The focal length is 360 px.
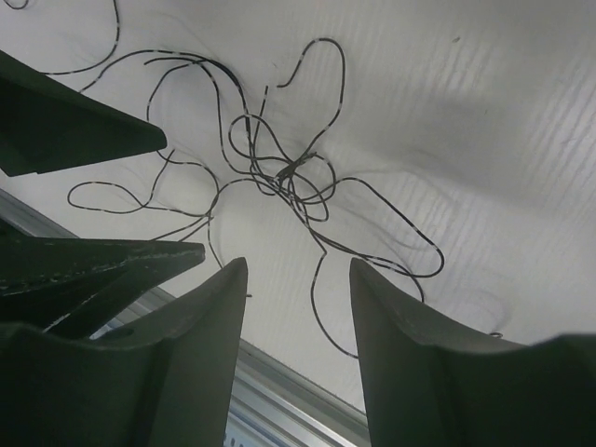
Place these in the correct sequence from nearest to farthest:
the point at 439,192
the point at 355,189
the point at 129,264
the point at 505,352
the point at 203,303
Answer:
the point at 505,352
the point at 203,303
the point at 129,264
the point at 439,192
the point at 355,189

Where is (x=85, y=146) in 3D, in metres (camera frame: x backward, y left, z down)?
(-0.178, 0.106, -0.040)

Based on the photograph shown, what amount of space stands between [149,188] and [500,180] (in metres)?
0.26

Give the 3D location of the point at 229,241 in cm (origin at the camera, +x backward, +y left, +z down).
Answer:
(-28.2, 5.4, 1.0)

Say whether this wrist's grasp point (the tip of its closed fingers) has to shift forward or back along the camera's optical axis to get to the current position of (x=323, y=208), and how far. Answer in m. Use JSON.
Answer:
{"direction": "forward", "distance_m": 0.082}

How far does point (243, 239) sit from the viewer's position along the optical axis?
0.899ft

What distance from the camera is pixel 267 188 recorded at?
0.25m

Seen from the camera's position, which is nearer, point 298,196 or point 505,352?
point 505,352

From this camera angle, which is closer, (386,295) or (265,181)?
(386,295)

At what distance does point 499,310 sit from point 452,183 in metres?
0.08

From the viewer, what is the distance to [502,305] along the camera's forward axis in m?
0.20

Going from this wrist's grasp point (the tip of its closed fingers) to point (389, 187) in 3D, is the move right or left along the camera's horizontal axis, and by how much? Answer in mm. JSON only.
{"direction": "right", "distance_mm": 53}

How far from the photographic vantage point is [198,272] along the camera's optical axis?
31.4cm

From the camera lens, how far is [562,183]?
0.547ft

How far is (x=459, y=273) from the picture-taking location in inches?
8.08

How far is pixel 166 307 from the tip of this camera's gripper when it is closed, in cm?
6.5

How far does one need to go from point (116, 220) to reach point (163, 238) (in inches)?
2.42

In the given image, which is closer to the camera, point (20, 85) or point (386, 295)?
point (386, 295)

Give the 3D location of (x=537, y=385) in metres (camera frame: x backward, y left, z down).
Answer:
(-0.037, -0.025, 0.016)

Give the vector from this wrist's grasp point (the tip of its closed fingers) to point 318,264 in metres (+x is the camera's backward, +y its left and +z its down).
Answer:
(-0.100, -0.014, 0.008)

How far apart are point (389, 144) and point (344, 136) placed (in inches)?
1.05

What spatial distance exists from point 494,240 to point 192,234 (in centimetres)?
22.0

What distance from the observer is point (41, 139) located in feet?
0.54

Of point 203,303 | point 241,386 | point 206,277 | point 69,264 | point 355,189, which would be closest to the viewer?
point 203,303

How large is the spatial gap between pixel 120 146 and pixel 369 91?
0.438ft

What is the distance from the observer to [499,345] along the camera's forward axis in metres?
0.07

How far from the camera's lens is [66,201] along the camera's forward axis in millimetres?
375
